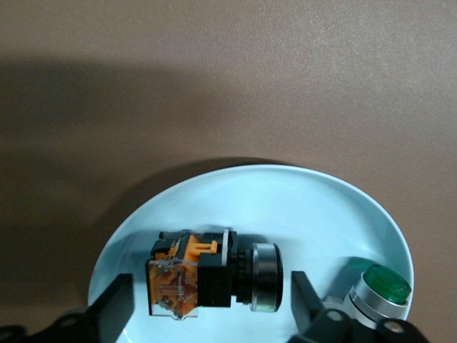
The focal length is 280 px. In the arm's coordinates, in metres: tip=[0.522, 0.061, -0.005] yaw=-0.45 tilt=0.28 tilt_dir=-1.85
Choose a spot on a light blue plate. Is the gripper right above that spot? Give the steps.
Light blue plate: at (313, 214)
Spot straight below the gripper: (213, 277)
Gap right in the image ~ 0.057 m
Gap up in the image ~ 0.041 m
Image right, in the arm's axes = (cos(yaw), sin(yaw)) = (cos(-0.45), sin(-0.45)) = (0.900, -0.435)
Image up, in the arm's axes = (-sin(yaw), cos(yaw)) = (0.435, 0.900)
Move = gap right * image right + gap up * image up = 0.057 * (0.900, -0.435) + 0.041 * (0.435, 0.900) = (0.069, 0.012) m
Target = tip + move = (0.522, 0.061) + (0.069, 0.012) = (0.591, 0.073) m
Distance to move = sqrt(0.069**2 + 0.012**2) = 0.070 m
Lined up (within 0.02 m)? 0.070 >= 0.02, so no
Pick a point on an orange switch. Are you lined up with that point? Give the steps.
Orange switch: at (214, 275)
Spot straight below the gripper: (213, 277)
Gap right in the image ~ 0.002 m
Gap up in the image ~ 0.026 m
Image right, in the arm's axes = (cos(yaw), sin(yaw)) = (cos(-0.45), sin(-0.45)) = (0.900, -0.435)
Image up, in the arm's axes = (-sin(yaw), cos(yaw)) = (0.435, 0.900)
Move = gap right * image right + gap up * image up = 0.002 * (0.900, -0.435) + 0.026 * (0.435, 0.900) = (0.013, 0.023) m
Target = tip + move = (0.522, 0.061) + (0.013, 0.023) = (0.535, 0.084) m
Distance to move = sqrt(0.013**2 + 0.023**2) = 0.026 m
Lined up (within 0.02 m)? 0.026 >= 0.02, so no
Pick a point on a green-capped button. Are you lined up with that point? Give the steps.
Green-capped button: at (382, 285)
Spot straight below the gripper: (213, 277)
Gap right in the image ~ 0.093 m
Gap up in the image ~ 0.003 m
Image right, in the arm's axes = (cos(yaw), sin(yaw)) = (cos(-0.45), sin(-0.45)) = (0.900, -0.435)
Image up, in the arm's axes = (-sin(yaw), cos(yaw)) = (0.435, 0.900)
Move = gap right * image right + gap up * image up = 0.093 * (0.900, -0.435) + 0.003 * (0.435, 0.900) = (0.085, -0.038) m
Target = tip + move = (0.522, 0.061) + (0.085, -0.038) = (0.607, 0.023) m
Distance to move = sqrt(0.085**2 + (-0.038)**2) = 0.093 m
Lined up (within 0.02 m)? 0.093 >= 0.02, so no
